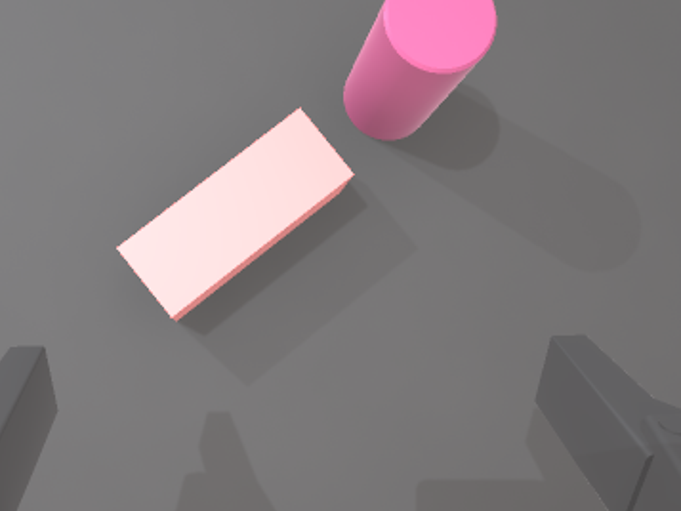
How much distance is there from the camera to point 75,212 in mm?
220

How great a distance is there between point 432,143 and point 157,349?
0.130m

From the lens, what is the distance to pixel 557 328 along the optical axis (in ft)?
0.818

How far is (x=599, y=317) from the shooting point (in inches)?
9.97

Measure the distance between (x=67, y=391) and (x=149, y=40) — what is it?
134mm

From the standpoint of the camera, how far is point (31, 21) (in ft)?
0.746

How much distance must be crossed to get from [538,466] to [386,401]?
0.061 metres

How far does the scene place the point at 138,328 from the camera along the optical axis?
0.715 feet

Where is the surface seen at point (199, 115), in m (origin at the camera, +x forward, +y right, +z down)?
(0.235, -0.053, -0.053)

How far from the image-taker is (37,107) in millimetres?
223

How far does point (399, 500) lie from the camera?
227 millimetres

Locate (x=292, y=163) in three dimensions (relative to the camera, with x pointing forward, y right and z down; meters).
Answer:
(0.213, -0.016, -0.031)

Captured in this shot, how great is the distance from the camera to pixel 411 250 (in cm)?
24.3

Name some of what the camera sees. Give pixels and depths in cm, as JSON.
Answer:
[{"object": "cylinder", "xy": [418, 50], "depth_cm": 19.0}, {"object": "block", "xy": [237, 214], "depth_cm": 20.7}]
